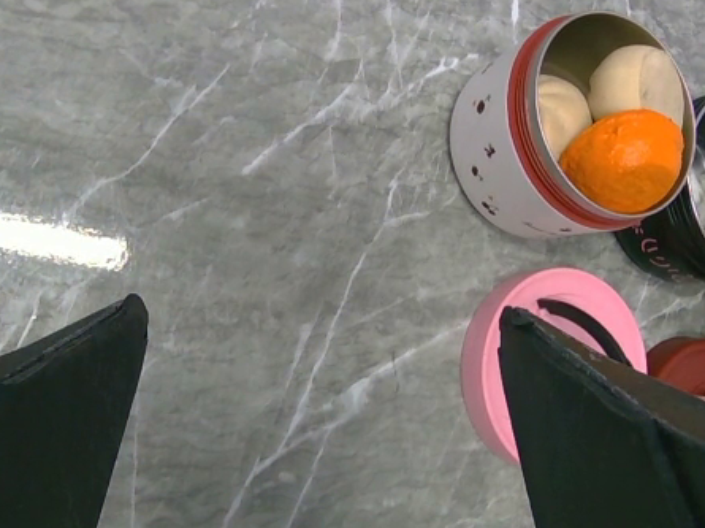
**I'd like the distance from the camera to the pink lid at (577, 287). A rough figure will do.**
369 millimeters

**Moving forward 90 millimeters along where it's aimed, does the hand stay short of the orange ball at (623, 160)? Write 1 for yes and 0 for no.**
1

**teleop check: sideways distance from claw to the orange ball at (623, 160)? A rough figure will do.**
137 millimeters to the right

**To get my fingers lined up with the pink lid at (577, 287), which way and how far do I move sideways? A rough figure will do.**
143 millimeters to the right

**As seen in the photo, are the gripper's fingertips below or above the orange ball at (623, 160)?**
below

